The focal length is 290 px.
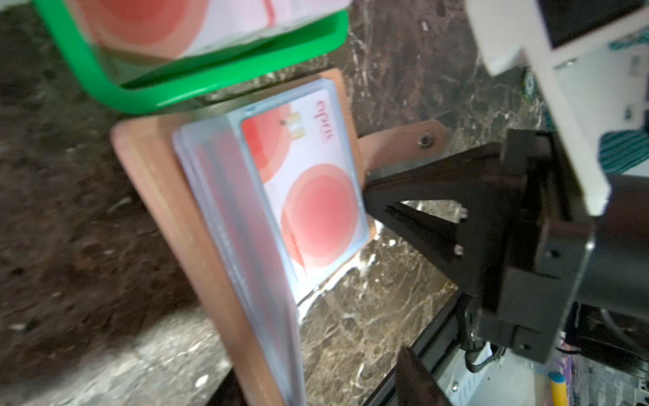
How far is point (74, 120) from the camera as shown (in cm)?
9.7

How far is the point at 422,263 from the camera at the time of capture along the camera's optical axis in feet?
0.801

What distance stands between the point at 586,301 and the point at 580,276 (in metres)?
0.028

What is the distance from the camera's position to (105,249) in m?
0.105

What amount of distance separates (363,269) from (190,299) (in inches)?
4.33

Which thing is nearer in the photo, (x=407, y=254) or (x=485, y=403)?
(x=407, y=254)

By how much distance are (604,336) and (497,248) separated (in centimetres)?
20.8

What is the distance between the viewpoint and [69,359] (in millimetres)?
102

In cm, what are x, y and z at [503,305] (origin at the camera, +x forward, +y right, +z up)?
(11.0, 6.7, -3.6)

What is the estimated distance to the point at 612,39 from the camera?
89mm

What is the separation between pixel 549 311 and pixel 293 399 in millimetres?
92

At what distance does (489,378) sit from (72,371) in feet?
1.342

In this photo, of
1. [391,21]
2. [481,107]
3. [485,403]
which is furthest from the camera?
[485,403]

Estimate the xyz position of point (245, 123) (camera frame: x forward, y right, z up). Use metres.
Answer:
(0.126, -0.034, 0.032)

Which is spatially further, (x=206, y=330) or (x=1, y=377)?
(x=206, y=330)

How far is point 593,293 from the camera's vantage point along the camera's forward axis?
0.359ft

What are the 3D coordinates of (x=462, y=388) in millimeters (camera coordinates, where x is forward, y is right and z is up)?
(304, 143, -180)

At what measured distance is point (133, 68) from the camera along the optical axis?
9.5cm

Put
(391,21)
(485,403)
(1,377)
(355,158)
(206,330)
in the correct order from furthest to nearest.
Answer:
(485,403), (391,21), (355,158), (206,330), (1,377)

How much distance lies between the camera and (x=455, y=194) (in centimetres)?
13.5

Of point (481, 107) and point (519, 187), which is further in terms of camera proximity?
point (481, 107)

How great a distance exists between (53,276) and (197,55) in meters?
0.083

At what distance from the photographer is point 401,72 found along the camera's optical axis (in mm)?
206
